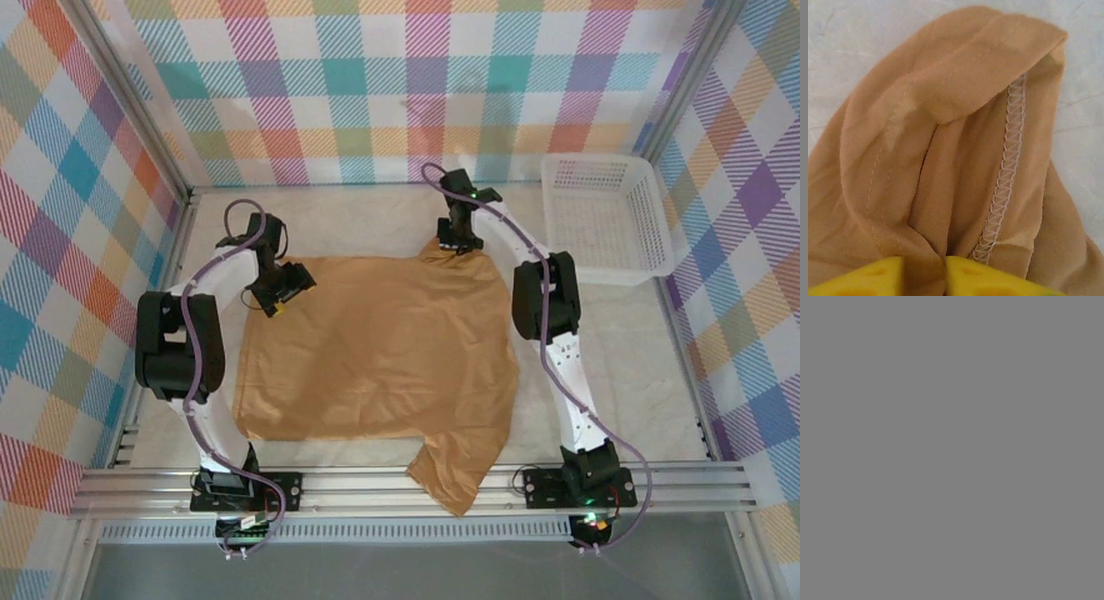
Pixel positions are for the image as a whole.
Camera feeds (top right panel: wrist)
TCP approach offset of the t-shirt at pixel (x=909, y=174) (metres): 0.011
